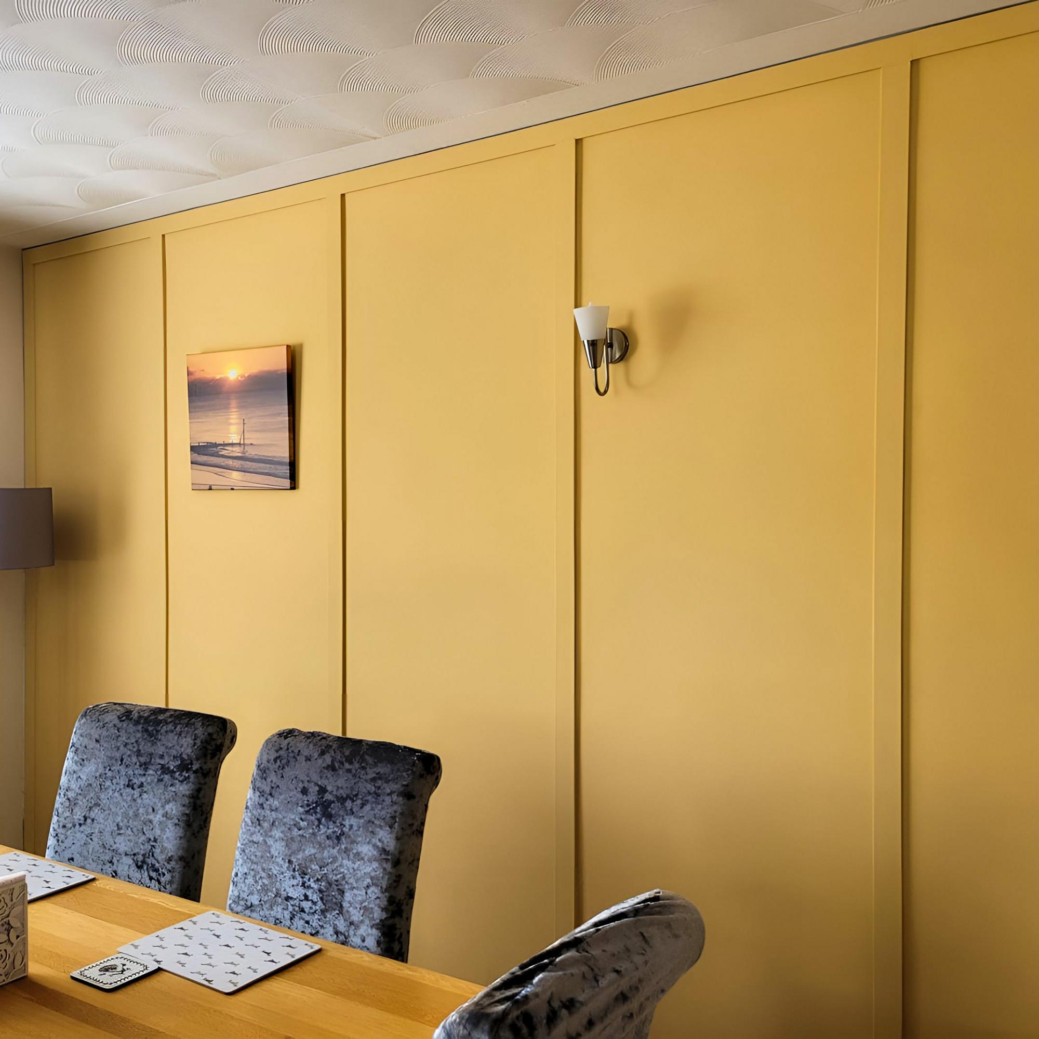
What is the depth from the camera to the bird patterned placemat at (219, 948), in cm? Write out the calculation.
Edges: (118, 952), (320, 947)
Actual size across the view: about 34.2 cm
Apparent size = sqrt((320 - 118)^2 + (952 - 947)^2) = 202 px
Focal length: about 930 px
Depth = focal length * actual size / apparent size = 930 * 34.2 / 202 = 157.5 cm
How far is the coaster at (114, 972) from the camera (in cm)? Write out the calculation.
Edges: (70, 976), (158, 967)
Actual size across the view: about 14.2 cm
Apparent size = sqrt((158 - 70)^2 + (976 - 967)^2) = 88 px
Depth = focal length * actual size / apparent size = 930 * 14.2 / 88 = 150.1 cm
